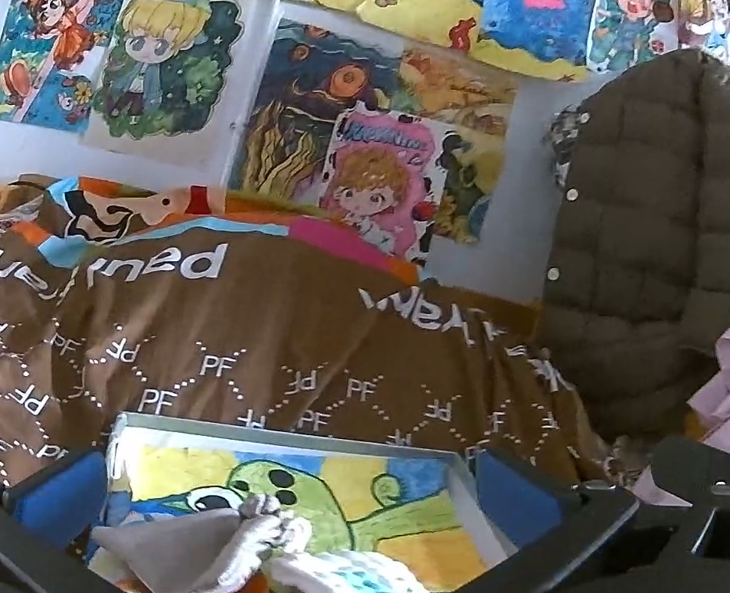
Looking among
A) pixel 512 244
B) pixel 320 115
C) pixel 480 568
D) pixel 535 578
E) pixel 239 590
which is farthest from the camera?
pixel 512 244

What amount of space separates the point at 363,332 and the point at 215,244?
0.222m

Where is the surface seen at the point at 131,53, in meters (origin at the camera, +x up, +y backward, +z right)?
(0.489, -0.999, -0.449)

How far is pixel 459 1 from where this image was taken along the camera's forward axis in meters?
1.097

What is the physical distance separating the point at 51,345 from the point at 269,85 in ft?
2.383

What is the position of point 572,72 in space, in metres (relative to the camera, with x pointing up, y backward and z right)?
(0.495, -1.154, 0.472)

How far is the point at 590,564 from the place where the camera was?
0.245 ft

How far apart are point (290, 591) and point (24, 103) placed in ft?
3.530

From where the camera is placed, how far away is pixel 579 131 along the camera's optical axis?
0.939 meters

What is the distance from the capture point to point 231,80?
1048 mm

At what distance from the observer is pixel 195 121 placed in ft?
3.444

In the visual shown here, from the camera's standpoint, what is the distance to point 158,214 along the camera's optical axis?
0.937 m

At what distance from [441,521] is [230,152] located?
808 millimetres

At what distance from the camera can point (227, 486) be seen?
480 mm

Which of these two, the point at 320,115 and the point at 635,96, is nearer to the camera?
the point at 635,96

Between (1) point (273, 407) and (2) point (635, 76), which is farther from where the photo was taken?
(2) point (635, 76)

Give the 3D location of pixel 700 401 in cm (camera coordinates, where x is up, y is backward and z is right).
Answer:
(-13.3, -66.2, 45.1)

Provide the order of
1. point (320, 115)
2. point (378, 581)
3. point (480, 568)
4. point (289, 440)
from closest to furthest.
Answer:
point (378, 581)
point (480, 568)
point (289, 440)
point (320, 115)

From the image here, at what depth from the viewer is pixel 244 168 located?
1.084 m

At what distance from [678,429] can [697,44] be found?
1.020 m

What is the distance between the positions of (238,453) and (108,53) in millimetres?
882

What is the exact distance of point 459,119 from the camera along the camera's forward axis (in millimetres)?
1146

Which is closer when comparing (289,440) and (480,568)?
(480,568)
